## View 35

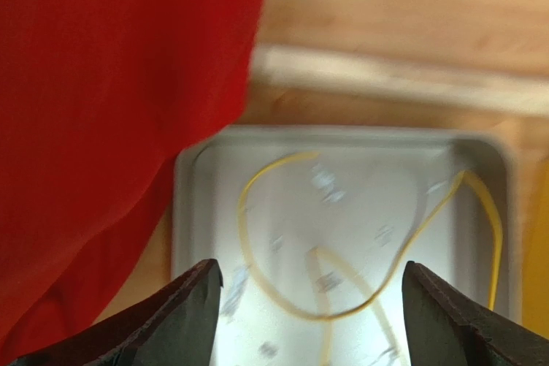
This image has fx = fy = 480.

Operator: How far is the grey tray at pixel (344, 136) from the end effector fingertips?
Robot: 13.5 cm
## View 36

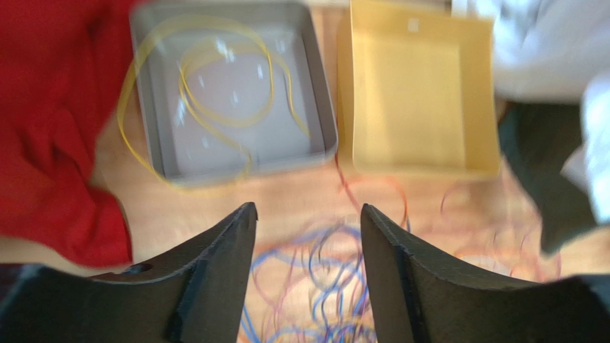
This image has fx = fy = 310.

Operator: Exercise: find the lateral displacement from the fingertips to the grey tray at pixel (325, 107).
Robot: 1.7 cm right
